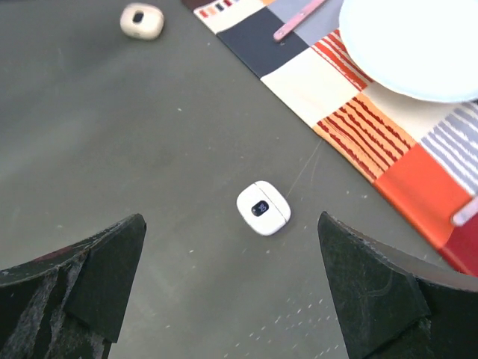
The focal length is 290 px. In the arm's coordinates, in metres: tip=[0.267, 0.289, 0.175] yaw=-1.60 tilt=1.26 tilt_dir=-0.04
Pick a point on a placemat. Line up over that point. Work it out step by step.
Placemat: at (414, 147)
Spot straight below the gripper: (226, 260)
Gap right in the image ≈ 0.217 m
Gap up in the image ≈ 0.128 m
Image right, in the arm's axes = (cos(yaw), sin(yaw)) = (cos(-1.60), sin(-1.60)) = (-0.029, -1.000)
Image up, in the arm's axes = (-sin(yaw), cos(yaw)) = (1.000, -0.029)
Move = gap right * image right + gap up * image up = 0.217 * (-0.029, -1.000) + 0.128 * (1.000, -0.029) = (0.122, -0.221) m
New position = tip + move = (0.267, 0.289) + (0.122, -0.221) = (0.389, 0.068) m
Length of the move = sqrt(0.122^2 + (-0.221)^2) = 0.252 m
Already lined up (within 0.02 m)? 0.252 >= 0.02, so no
